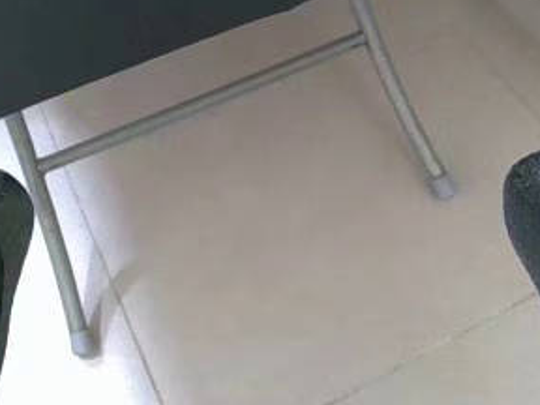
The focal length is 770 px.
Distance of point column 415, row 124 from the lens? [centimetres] 95.9 centimetres
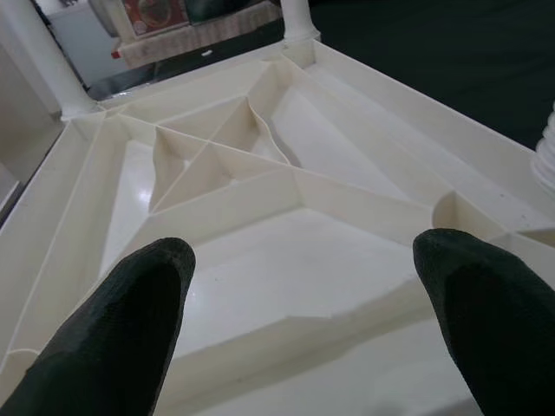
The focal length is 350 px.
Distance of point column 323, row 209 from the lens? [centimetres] 20.4 centimetres
